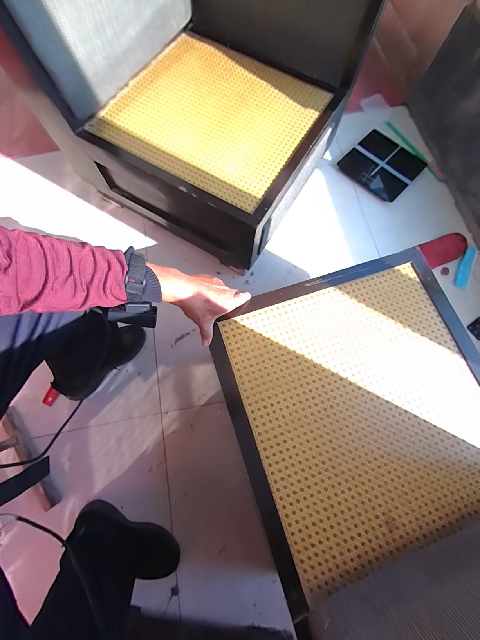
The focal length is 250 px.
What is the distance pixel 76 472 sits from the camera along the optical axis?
676 mm

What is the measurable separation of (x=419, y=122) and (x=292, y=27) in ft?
2.09

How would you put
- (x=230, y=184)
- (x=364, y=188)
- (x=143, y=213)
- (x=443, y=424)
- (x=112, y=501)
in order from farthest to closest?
(x=364, y=188) → (x=143, y=213) → (x=112, y=501) → (x=230, y=184) → (x=443, y=424)

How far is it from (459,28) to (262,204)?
0.96 m

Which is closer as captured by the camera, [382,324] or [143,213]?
[382,324]

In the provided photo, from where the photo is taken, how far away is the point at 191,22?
68.5 centimetres

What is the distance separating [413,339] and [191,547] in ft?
2.38

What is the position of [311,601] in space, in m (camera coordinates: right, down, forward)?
(0.106, 0.421, 0.375)

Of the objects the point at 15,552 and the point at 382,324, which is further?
the point at 15,552

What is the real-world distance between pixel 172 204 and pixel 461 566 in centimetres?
86.8

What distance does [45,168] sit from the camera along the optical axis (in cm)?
93.2

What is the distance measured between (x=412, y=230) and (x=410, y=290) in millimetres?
537

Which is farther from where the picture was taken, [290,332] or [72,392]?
[72,392]

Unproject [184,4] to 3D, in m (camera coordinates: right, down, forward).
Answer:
(-0.139, -0.790, 0.628)

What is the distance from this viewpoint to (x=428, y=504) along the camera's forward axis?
0.42 meters

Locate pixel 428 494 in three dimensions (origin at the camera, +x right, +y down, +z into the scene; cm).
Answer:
(31.9, 29.5, 42.3)

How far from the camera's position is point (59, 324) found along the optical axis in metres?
0.39

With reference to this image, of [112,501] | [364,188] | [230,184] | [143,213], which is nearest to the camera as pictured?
[230,184]

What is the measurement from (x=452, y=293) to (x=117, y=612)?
3.840ft

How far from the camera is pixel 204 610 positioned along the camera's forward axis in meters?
0.60

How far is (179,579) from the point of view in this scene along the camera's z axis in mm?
614

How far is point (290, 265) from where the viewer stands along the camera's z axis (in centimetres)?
85.7

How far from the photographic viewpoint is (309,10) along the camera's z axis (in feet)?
2.13
